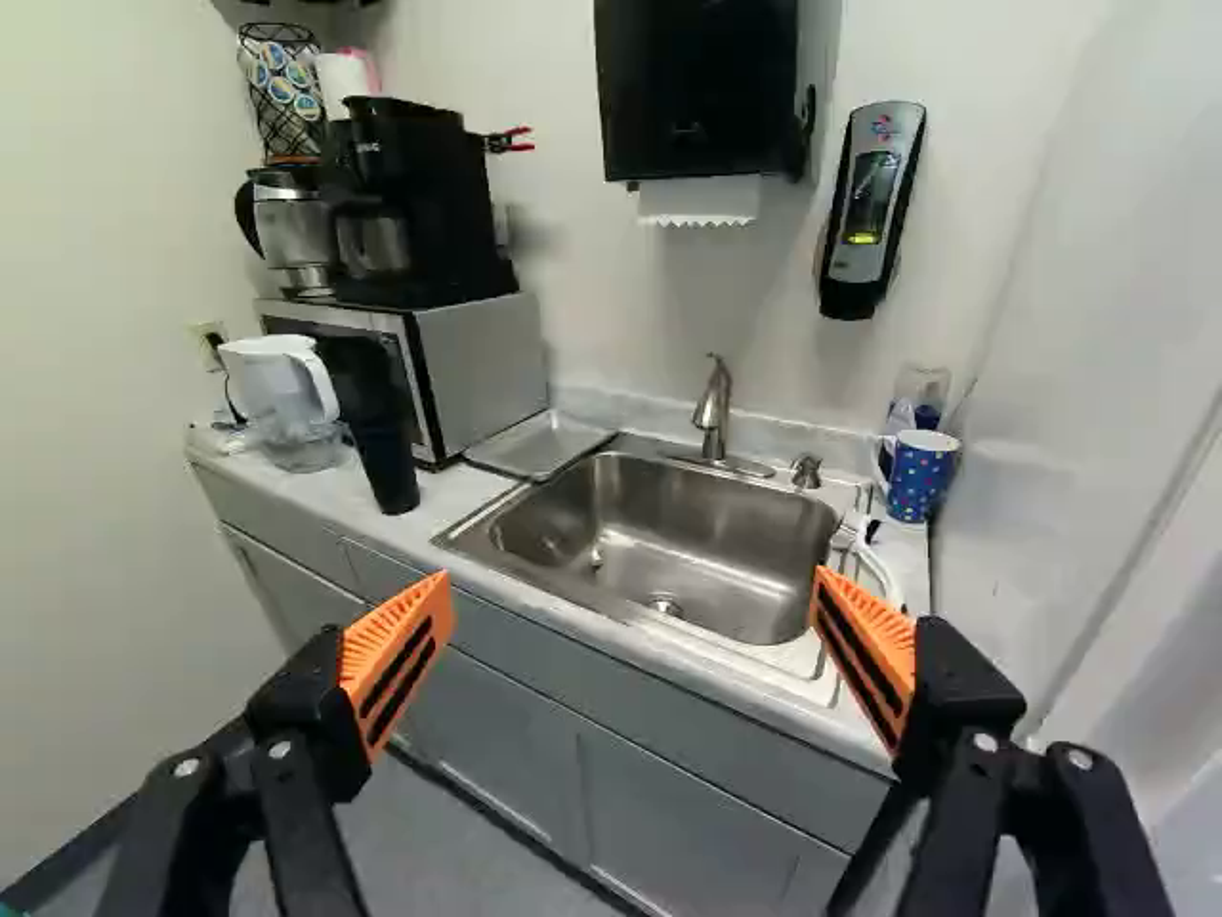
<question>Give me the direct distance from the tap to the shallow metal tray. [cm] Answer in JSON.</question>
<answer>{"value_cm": 39.4}</answer>
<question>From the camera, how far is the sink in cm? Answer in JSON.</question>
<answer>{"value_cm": 99.5}</answer>
